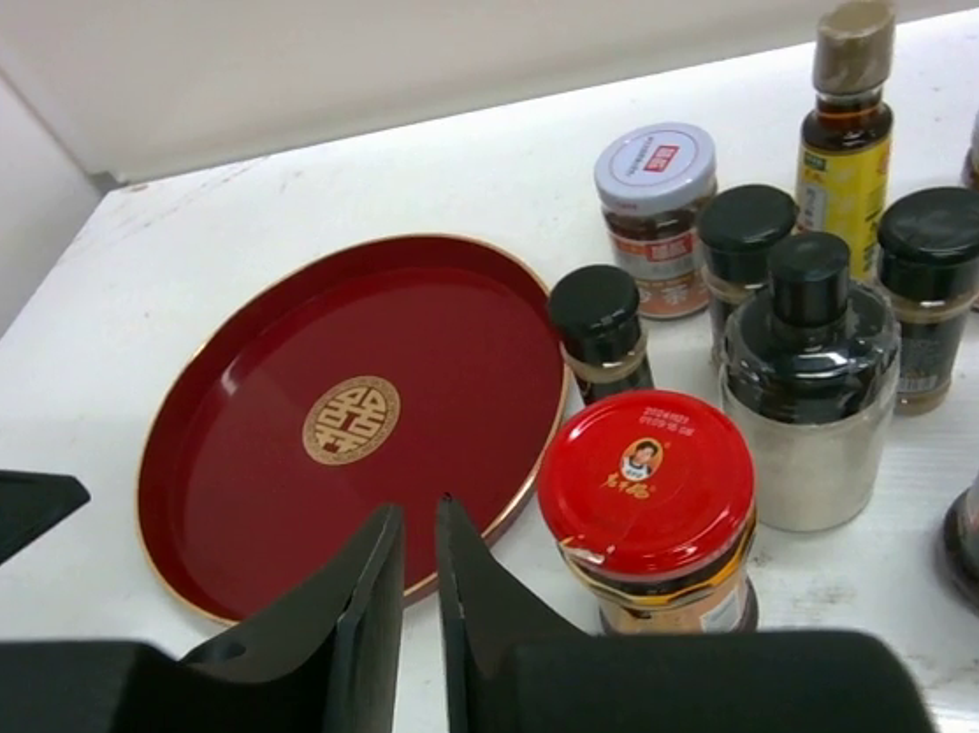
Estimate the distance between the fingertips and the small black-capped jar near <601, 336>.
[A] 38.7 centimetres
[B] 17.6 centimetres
[B] 17.6 centimetres
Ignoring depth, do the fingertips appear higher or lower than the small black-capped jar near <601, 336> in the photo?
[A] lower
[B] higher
[A] lower
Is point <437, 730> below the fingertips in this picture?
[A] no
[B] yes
[B] yes
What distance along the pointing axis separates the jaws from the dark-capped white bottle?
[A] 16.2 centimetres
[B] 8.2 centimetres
[B] 8.2 centimetres
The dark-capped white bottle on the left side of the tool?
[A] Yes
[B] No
[B] No
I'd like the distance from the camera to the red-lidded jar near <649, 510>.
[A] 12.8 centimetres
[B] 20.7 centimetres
[B] 20.7 centimetres
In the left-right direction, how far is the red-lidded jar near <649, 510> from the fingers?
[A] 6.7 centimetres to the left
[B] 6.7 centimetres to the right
[B] 6.7 centimetres to the right
